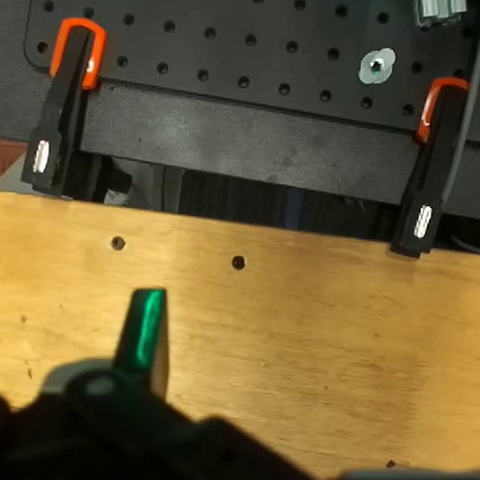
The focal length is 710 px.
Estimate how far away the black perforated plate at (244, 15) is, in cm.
44.9
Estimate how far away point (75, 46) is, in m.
0.446
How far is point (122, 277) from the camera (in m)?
0.482
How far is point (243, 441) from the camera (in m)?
0.093
